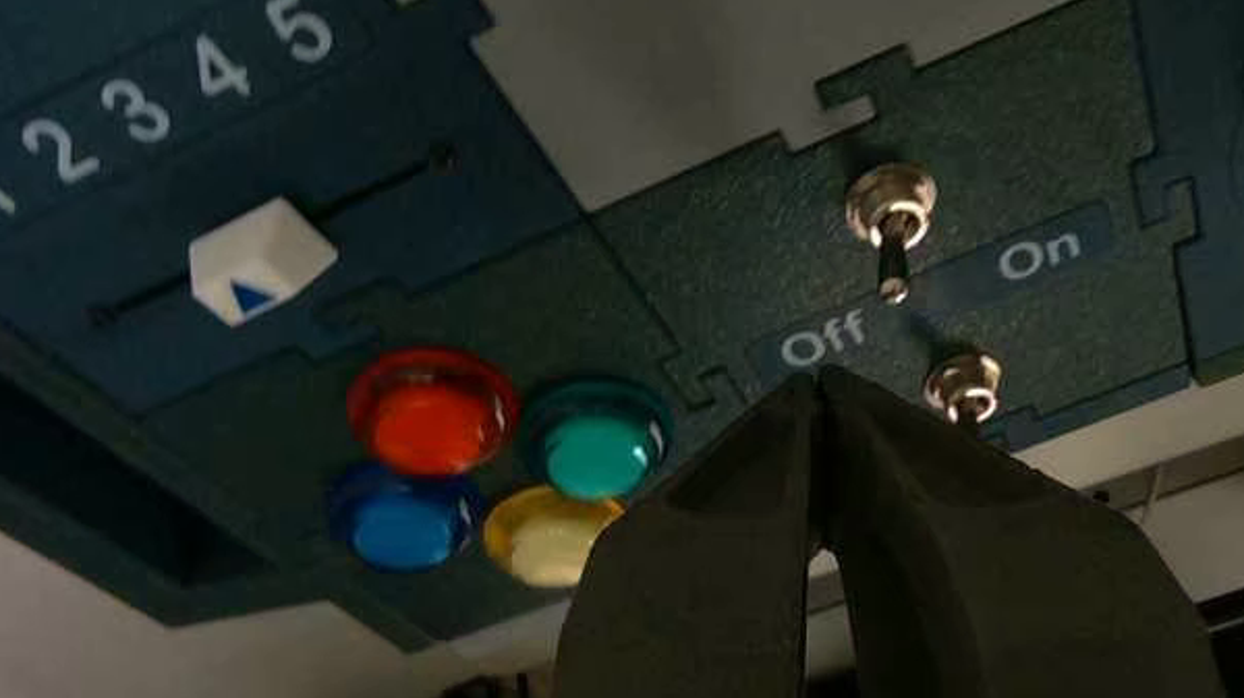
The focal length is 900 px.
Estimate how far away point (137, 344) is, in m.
0.163
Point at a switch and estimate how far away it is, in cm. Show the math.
Location: (264, 253)
Edges: (237, 218), (281, 305)
Size in pixels = √((281 − 237)² + (305 − 218)²) = 97 px
Physical size ≈ 1.6 cm
Distance = focal length × physical size ÷ size in pixels = 900 × 1.6 ÷ 97 = 14.8 cm
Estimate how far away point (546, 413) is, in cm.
18.4
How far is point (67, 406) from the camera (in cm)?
16.9
